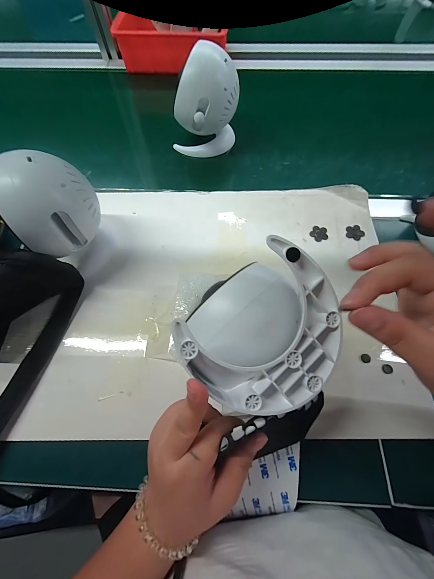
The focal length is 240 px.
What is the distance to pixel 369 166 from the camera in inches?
17.12

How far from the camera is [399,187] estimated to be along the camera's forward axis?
0.406m

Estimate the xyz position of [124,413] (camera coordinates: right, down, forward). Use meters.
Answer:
(-0.100, 0.135, 0.262)

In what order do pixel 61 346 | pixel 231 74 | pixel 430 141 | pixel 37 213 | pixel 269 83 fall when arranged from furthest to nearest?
pixel 269 83
pixel 430 141
pixel 231 74
pixel 61 346
pixel 37 213

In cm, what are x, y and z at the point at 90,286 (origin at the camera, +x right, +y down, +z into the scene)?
(-16.8, -0.4, 31.9)

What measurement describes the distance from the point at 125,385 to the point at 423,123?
69.2cm

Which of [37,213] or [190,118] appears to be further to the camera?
[190,118]

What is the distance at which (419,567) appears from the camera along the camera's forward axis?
0.570 feet

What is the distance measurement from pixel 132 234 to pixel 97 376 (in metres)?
0.203

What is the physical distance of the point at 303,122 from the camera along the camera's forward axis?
0.586m

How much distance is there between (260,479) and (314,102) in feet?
2.374

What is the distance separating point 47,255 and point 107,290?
0.077 metres

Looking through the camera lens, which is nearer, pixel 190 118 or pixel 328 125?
pixel 190 118

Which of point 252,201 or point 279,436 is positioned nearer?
point 279,436

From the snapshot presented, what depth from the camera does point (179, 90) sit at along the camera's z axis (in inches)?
14.08

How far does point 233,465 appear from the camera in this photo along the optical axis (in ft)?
0.595

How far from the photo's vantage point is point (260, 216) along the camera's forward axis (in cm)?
37.4

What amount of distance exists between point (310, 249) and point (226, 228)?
0.414 feet

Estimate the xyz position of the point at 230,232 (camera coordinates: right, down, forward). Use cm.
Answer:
(2.0, -8.6, 36.2)

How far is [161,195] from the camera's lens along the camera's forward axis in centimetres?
39.5

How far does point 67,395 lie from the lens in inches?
10.53

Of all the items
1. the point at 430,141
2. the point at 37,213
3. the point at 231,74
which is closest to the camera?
the point at 37,213

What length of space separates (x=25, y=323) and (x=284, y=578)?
361 mm
